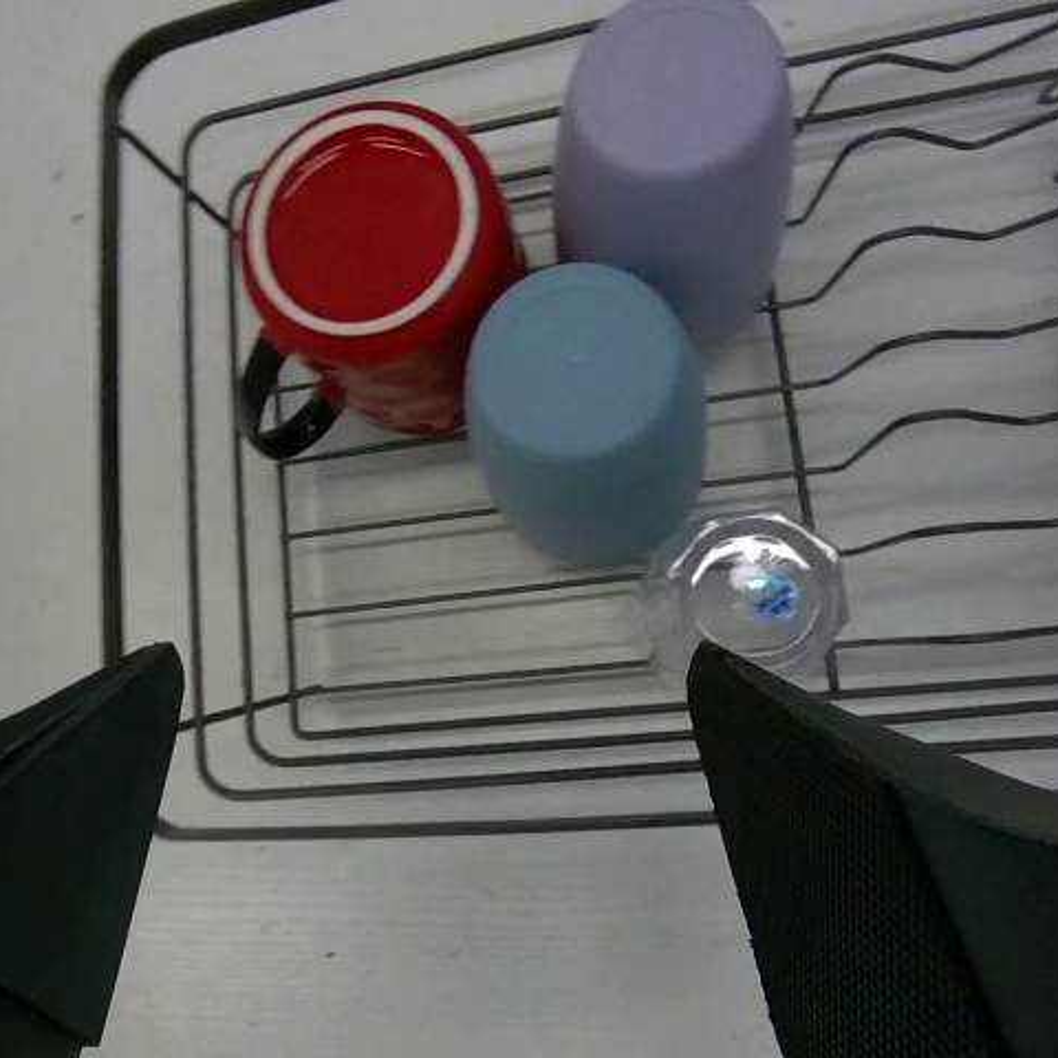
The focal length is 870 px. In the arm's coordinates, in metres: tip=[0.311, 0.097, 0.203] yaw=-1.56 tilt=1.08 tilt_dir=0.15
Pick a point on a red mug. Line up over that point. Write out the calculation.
Red mug: pixel (382, 247)
Where the gripper would land: (556, 678)
Gap right in the picture: about -0.034 m
Gap up in the picture: about 0.119 m
Picture right, in the arm's axes = (cos(yaw), sin(yaw)) = (cos(-1.56), sin(-1.56)) = (0.011, -1.000)
Picture up, in the arm's axes = (-sin(yaw), cos(yaw)) = (1.000, 0.011)
Move = gap right * picture right + gap up * picture up = -0.034 * (0.011, -1.000) + 0.119 * (1.000, 0.011) = (0.119, 0.035) m
Target = tip + move = (0.311, 0.097) + (0.119, 0.035) = (0.430, 0.132) m
Distance to move = sqrt(0.119^2 + 0.035^2) = 0.124 m
Lined up before the move (within 0.02 m)? 0.124 >= 0.02, so no
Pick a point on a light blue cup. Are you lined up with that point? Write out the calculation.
Light blue cup: pixel (587, 406)
Where the gripper would land: (556, 678)
Gap right in the picture: about 0.024 m
Gap up in the picture: about 0.061 m
Picture right, in the arm's axes = (cos(yaw), sin(yaw)) = (cos(-1.56), sin(-1.56)) = (0.011, -1.000)
Picture up, in the arm's axes = (-sin(yaw), cos(yaw)) = (1.000, 0.011)
Move = gap right * picture right + gap up * picture up = 0.024 * (0.011, -1.000) + 0.061 * (1.000, 0.011) = (0.061, -0.023) m
Target = tip + move = (0.311, 0.097) + (0.061, -0.023) = (0.372, 0.074) m
Distance to move = sqrt(0.061^2 + (-0.023)^2) = 0.065 m
Lined up (within 0.02 m)? 0.065 >= 0.02, so no
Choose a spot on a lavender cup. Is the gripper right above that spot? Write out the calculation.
Lavender cup: pixel (675, 133)
Where the gripper would land: (556, 678)
Gap right in the picture: about 0.048 m
Gap up in the picture: about 0.129 m
Picture right, in the arm's axes = (cos(yaw), sin(yaw)) = (cos(-1.56), sin(-1.56)) = (0.011, -1.000)
Picture up, in the arm's axes = (-sin(yaw), cos(yaw)) = (1.000, 0.011)
Move = gap right * picture right + gap up * picture up = 0.048 * (0.011, -1.000) + 0.129 * (1.000, 0.011) = (0.130, -0.047) m
Target = tip + move = (0.311, 0.097) + (0.130, -0.047) = (0.441, 0.050) m
Distance to move = sqrt(0.130^2 + (-0.047)^2) = 0.138 m
Lined up (within 0.02 m)? 0.138 >= 0.02, so no
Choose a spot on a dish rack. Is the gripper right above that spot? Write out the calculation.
Dish rack: pixel (406, 677)
Where the gripper would land: (556, 678)
Gap right in the picture: about -0.059 m
Gap up in the picture: about 0.001 m
Picture right, in the arm's axes = (cos(yaw), sin(yaw)) = (cos(-1.56), sin(-1.56)) = (0.011, -1.000)
Picture up, in the arm's axes = (-sin(yaw), cos(yaw)) = (1.000, 0.011)
Move = gap right * picture right + gap up * picture up = -0.059 * (0.011, -1.000) + 0.001 * (1.000, 0.011) = (0.000, 0.059) m
Target = tip + move = (0.311, 0.097) + (0.000, 0.059) = (0.311, 0.156) m
Distance to move = sqrt(0.000^2 + 0.059^2) = 0.059 m
Lined up (within 0.02 m)? 0.059 >= 0.02, so no
